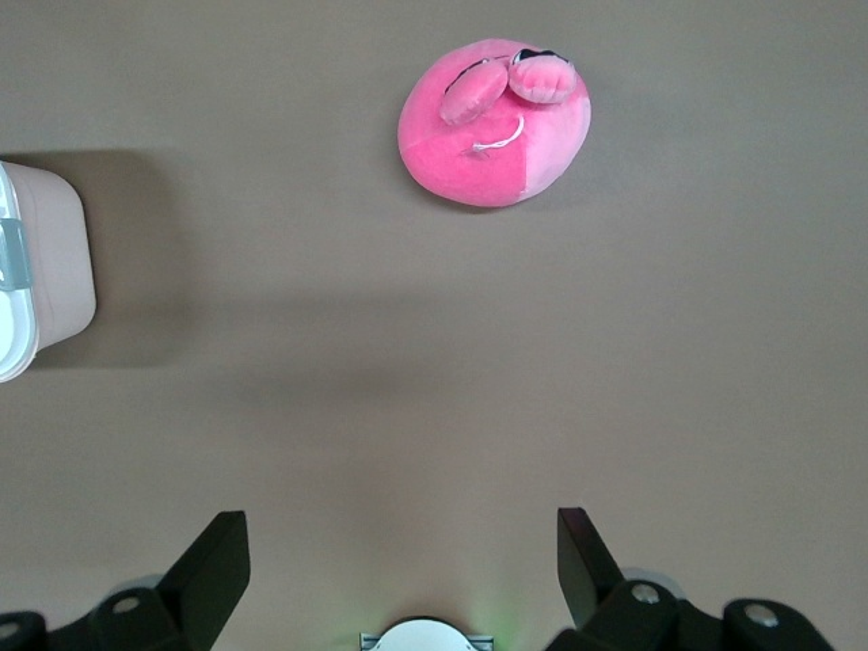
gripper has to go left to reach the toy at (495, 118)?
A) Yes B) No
B) No
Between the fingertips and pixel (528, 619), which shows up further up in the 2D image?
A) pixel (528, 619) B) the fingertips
B) the fingertips
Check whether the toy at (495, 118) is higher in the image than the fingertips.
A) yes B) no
A) yes
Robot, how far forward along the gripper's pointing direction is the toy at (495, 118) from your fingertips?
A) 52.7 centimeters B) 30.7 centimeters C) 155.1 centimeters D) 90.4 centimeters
B) 30.7 centimeters
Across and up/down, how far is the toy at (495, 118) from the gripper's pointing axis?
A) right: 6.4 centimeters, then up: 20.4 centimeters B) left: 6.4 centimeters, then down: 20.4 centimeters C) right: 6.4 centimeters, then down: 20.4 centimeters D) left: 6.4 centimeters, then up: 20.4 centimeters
A) right: 6.4 centimeters, then up: 20.4 centimeters
